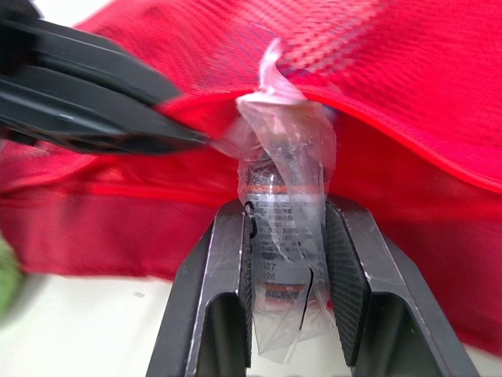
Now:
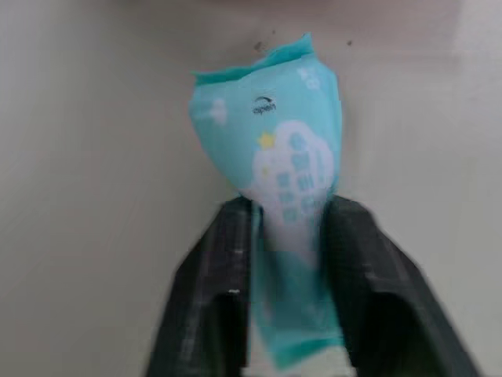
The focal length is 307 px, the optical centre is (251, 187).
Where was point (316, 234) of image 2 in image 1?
moved
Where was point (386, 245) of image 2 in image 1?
on the gripper
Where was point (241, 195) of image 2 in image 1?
moved
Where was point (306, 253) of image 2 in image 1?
moved
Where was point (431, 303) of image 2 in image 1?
on the gripper
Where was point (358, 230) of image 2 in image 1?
on the gripper
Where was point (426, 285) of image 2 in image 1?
on the gripper
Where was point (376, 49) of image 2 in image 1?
out of view
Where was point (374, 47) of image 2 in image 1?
out of view
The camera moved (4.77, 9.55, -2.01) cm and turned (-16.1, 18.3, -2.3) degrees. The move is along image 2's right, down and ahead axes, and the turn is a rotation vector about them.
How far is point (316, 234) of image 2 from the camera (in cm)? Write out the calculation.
In image 1: it moved, so can't triangulate
Estimated depth ≈ 8.2 cm
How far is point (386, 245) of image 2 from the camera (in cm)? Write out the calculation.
In image 1: it moves with the camera, so can't triangulate
Estimated depth ≈ 6.7 cm
